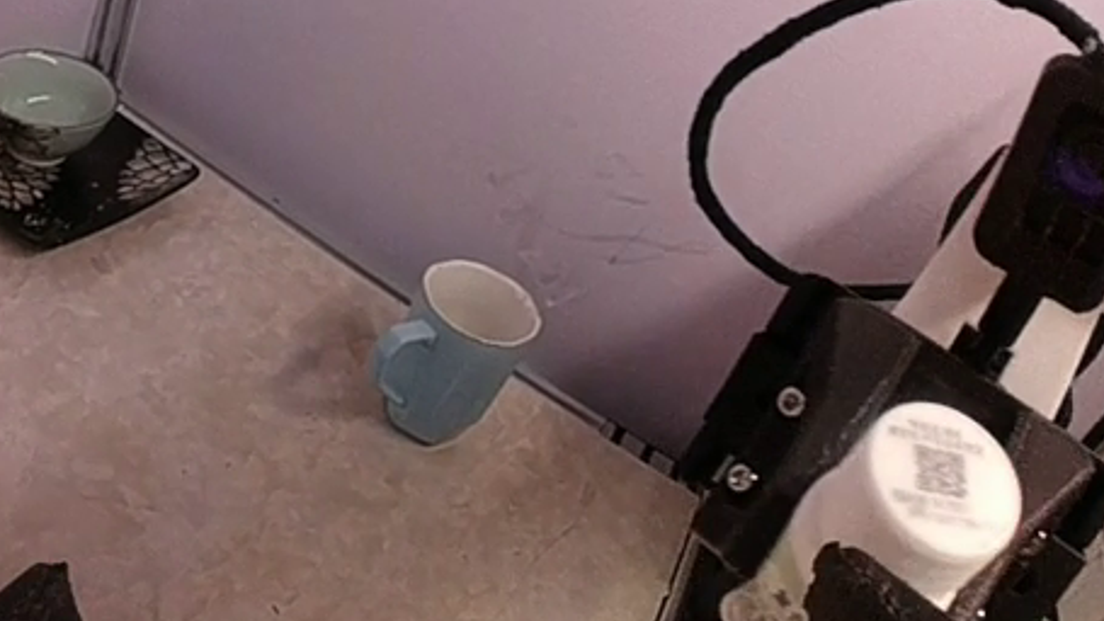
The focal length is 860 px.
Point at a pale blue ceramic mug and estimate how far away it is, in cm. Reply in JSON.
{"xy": [445, 360], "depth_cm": 53.0}
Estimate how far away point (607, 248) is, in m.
0.707
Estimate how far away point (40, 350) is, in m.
0.513
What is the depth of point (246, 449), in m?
0.516
